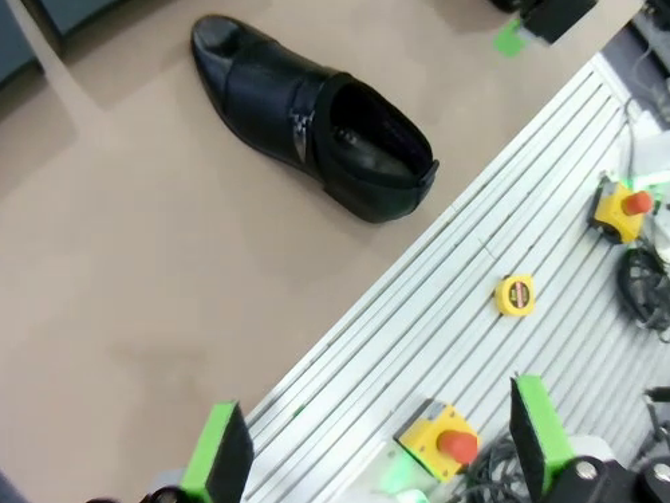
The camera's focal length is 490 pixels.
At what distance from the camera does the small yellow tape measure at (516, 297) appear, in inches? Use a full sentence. The estimated depth of the small yellow tape measure at (516, 297) from the camera is 25.7 inches.
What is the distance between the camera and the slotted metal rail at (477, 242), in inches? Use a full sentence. The distance between the lens and the slotted metal rail at (477, 242) is 26.5 inches.
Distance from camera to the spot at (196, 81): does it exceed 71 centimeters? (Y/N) N.
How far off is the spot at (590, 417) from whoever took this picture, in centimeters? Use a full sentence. The camera sees the spot at (590, 417) at a depth of 69.0 centimeters.
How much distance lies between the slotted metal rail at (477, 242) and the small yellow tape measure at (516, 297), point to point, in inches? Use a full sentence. The real-world distance between the slotted metal rail at (477, 242) and the small yellow tape measure at (516, 297) is approximately 3.8 inches.
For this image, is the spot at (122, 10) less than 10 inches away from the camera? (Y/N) N.
